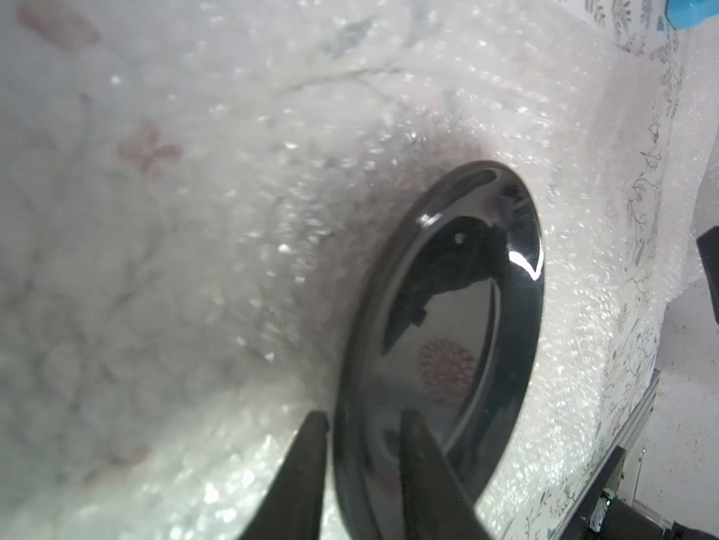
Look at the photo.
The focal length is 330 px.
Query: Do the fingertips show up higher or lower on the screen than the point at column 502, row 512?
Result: Higher
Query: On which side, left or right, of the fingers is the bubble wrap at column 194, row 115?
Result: left
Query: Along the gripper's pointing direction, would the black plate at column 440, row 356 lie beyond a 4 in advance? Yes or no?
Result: No
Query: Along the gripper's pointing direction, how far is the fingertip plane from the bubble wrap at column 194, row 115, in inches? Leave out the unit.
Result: 0.8
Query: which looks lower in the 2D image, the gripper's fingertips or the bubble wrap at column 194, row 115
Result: The gripper's fingertips
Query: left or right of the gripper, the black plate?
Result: right
